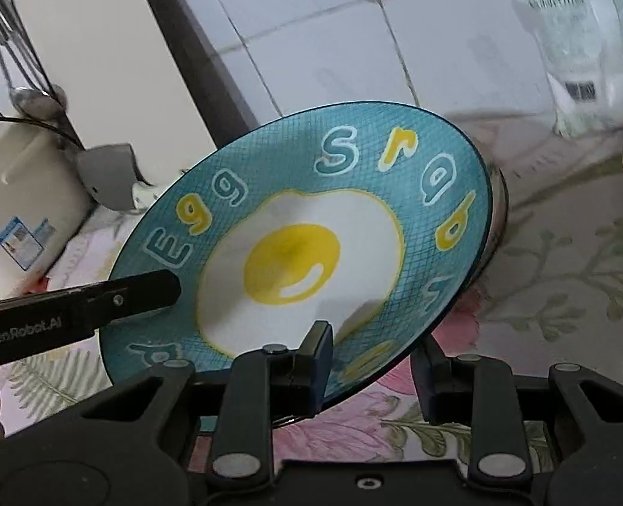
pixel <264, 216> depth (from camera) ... 232 millimetres.
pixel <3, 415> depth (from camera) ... 398 millimetres.
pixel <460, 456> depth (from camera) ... 186 millimetres.
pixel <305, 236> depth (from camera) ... 211 millimetres.
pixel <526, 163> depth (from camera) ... 299 millimetres.
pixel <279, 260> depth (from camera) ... 207 millimetres.
